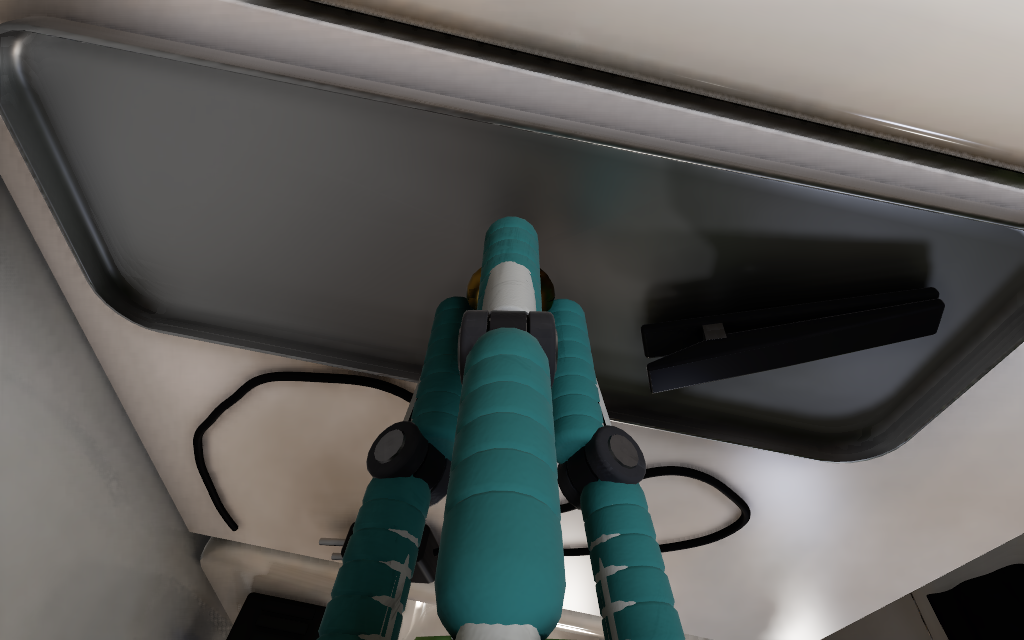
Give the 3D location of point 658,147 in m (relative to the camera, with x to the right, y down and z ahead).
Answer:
(0.037, -0.043, 0.124)

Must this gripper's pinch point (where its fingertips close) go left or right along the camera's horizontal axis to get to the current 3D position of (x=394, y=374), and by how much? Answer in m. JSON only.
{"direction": "left", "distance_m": 0.044}

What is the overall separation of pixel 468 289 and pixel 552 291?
23mm

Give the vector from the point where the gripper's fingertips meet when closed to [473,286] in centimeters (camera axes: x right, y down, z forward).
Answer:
(-1.0, -0.8, 0.2)

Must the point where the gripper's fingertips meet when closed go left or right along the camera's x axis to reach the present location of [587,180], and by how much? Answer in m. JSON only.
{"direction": "right", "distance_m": 0.022}

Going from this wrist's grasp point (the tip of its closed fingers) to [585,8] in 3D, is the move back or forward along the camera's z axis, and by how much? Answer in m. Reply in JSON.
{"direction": "back", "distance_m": 0.021}

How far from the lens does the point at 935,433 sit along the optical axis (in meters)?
0.19

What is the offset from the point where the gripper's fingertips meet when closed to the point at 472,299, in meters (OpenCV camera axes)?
(-0.010, -0.005, 0.005)

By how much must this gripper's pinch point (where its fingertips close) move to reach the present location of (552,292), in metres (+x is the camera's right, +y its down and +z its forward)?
(0.012, -0.007, 0.004)

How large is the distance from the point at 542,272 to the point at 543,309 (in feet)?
0.04

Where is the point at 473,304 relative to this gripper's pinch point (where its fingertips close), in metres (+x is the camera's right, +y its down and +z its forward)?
(-0.010, -0.004, 0.006)

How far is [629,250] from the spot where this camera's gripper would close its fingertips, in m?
0.05

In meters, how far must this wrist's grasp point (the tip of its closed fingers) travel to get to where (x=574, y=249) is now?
0.04

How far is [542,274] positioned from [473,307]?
0.02m

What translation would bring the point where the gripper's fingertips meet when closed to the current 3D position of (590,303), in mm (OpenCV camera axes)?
(27, -5, 36)

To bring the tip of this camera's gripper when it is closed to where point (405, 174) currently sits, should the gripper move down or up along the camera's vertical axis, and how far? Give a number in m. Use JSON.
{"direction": "up", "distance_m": 0.042}

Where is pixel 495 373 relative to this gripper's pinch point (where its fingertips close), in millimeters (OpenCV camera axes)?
(-2, 8, -62)

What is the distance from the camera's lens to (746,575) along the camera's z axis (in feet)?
0.93

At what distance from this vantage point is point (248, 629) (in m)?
0.37

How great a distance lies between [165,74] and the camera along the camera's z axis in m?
0.14
